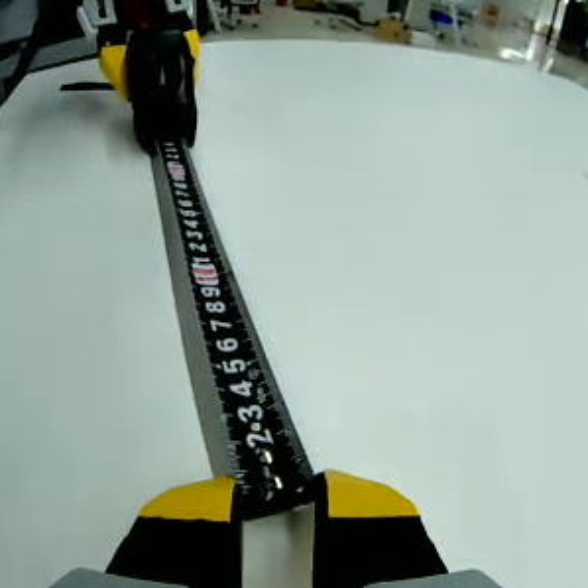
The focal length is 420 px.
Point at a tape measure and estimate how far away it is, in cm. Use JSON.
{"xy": [260, 451], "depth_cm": 11.8}
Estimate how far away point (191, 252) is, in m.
0.197
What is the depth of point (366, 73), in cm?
47.9
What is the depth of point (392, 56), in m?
0.569
